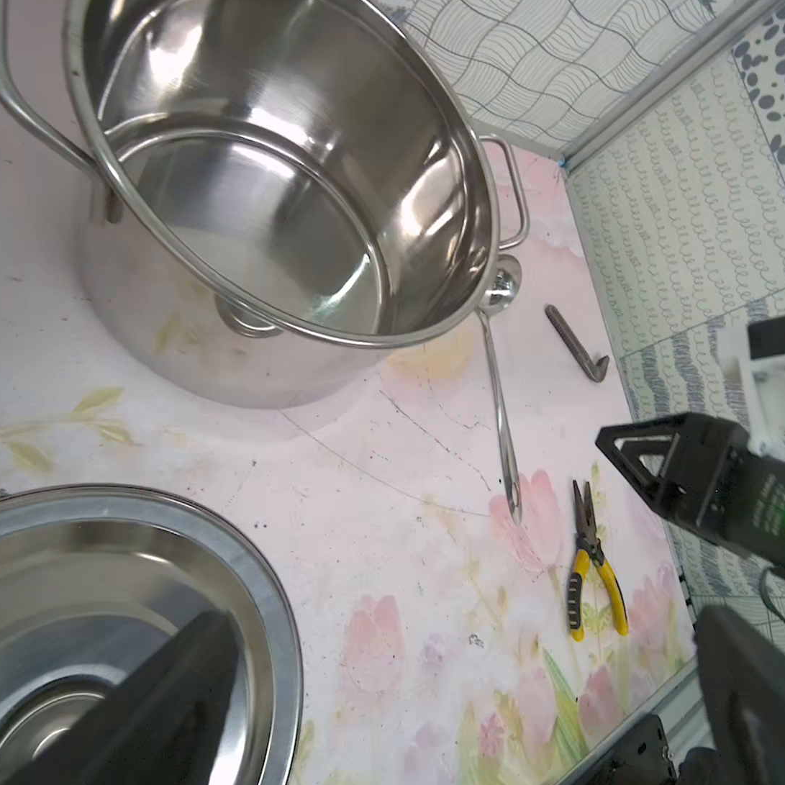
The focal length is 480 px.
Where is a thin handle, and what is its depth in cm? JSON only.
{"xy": [499, 404], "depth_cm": 54.8}
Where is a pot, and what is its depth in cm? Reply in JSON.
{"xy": [298, 248], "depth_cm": 45.2}
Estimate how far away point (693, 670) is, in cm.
61.2
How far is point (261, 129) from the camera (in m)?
0.437
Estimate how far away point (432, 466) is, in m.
0.471
